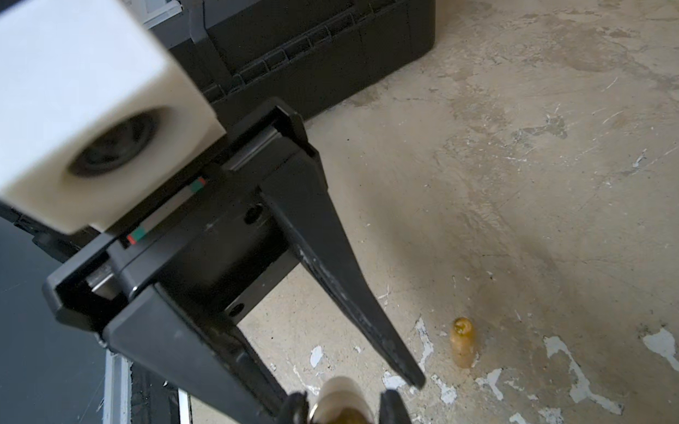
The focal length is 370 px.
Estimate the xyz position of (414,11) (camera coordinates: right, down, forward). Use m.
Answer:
(0.097, -0.242, 0.470)

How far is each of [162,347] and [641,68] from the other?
545 mm

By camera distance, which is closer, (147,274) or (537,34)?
(147,274)

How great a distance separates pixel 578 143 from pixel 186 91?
43.1cm

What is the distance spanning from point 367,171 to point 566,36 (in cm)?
31.7

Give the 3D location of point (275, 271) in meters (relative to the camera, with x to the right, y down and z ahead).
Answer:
(-0.029, 0.025, 0.167)

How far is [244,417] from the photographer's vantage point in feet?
0.353

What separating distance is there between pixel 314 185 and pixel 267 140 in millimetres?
27

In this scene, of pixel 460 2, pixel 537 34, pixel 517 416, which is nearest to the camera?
pixel 517 416

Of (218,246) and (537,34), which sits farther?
(537,34)

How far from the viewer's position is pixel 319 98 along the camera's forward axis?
19.71 inches

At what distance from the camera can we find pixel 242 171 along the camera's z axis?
0.129m

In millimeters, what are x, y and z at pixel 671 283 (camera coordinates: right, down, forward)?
(270, 54, 300)

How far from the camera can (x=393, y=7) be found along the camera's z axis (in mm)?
442

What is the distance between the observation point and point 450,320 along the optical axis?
0.330m

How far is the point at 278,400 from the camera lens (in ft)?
0.405

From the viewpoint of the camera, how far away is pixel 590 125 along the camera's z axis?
39.9cm

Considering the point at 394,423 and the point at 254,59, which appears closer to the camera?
the point at 394,423

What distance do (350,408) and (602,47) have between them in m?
0.544

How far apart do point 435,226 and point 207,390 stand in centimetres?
30.9

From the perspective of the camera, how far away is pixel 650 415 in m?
0.261

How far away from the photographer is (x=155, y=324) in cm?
11.0

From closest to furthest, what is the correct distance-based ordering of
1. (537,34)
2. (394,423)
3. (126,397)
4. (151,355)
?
(394,423)
(151,355)
(126,397)
(537,34)
